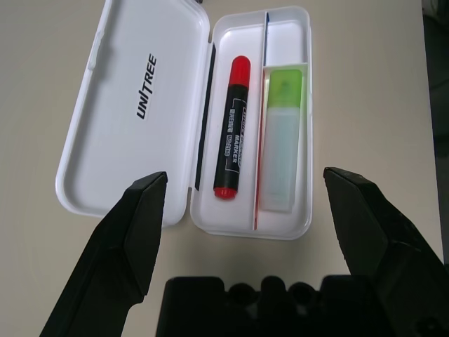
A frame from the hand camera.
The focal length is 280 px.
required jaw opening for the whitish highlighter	2.5 centimeters
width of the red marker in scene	1.7 centimeters
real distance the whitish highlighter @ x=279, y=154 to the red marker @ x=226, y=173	4.2 centimeters
